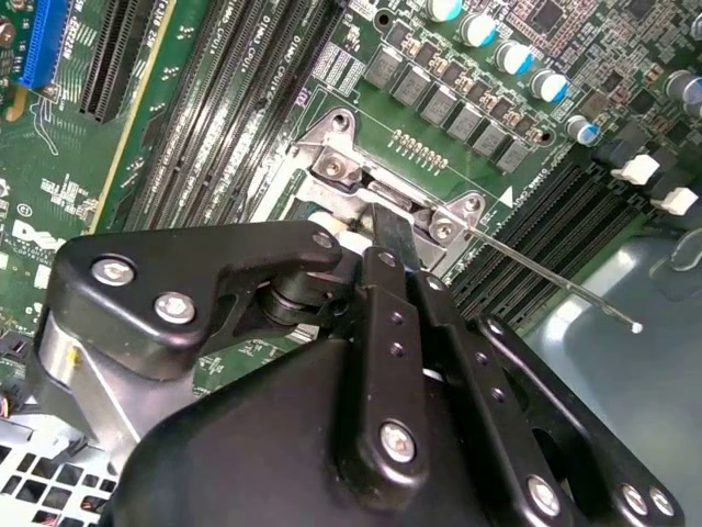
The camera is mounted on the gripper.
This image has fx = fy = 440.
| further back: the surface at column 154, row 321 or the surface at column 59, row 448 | the surface at column 59, row 448 |
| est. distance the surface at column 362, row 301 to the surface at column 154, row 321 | 4.5 centimeters |
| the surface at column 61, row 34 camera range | 12.6 centimeters |
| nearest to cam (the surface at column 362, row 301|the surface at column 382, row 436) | the surface at column 382, row 436 |
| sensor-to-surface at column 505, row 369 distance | 10.8 centimeters |
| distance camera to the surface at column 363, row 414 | 6.4 centimeters |
